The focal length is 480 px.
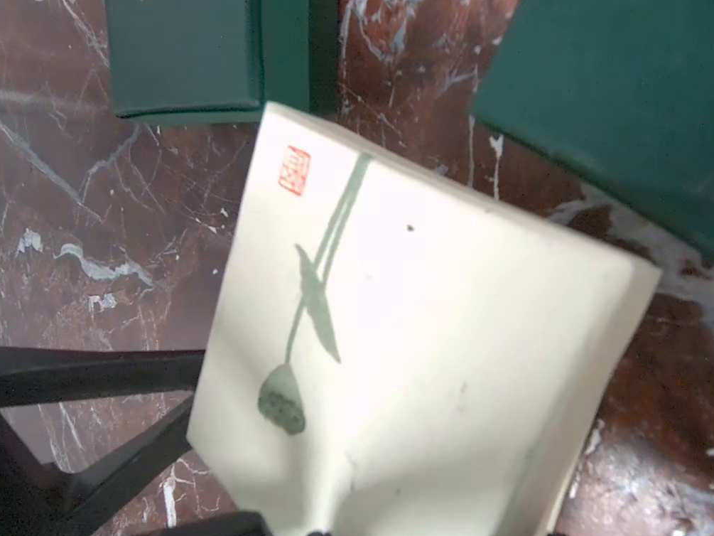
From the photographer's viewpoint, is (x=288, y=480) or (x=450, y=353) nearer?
(x=450, y=353)

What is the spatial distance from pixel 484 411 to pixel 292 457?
0.165 ft

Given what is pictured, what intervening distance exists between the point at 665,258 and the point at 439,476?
69mm

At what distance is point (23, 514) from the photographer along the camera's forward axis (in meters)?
0.145

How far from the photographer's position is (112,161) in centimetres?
27.9

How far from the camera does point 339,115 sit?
6.52 inches

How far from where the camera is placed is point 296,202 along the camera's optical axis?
10.9 cm

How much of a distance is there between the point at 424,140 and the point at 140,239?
18.0 cm

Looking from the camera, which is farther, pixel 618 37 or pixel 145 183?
pixel 145 183

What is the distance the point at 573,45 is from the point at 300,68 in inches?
3.53

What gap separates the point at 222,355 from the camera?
12.8 cm

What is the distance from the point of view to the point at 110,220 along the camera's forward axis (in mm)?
288

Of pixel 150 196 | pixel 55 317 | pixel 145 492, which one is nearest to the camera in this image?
pixel 150 196

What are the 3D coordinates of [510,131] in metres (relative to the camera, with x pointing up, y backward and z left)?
(0.024, -0.087, -0.029)

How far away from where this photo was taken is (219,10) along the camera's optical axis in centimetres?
14.5

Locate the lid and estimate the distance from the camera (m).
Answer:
(431, 331), 0.085 m

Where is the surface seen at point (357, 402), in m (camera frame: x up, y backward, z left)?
(-0.025, -0.097, -0.001)

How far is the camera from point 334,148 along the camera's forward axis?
0.334 feet
